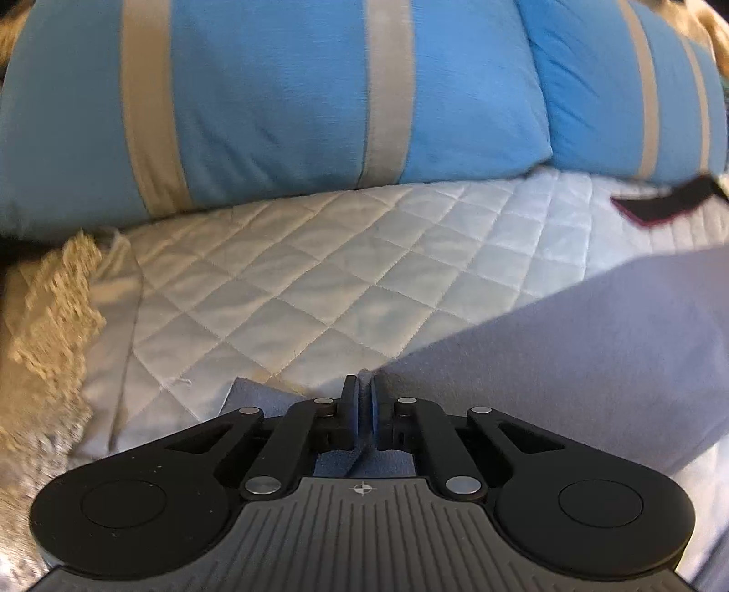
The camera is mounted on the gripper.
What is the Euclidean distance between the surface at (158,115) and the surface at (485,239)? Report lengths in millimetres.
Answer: roughly 284 mm
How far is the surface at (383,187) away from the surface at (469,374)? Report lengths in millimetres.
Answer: roughly 216 mm
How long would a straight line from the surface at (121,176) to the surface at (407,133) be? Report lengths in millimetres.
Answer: roughly 253 mm
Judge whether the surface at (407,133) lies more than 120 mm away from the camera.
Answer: yes
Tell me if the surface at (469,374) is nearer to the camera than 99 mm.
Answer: no
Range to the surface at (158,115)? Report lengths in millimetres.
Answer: roughly 202 mm
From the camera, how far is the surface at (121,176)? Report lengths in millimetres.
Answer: roughly 216 mm
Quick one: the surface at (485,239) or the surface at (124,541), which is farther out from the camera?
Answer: the surface at (485,239)
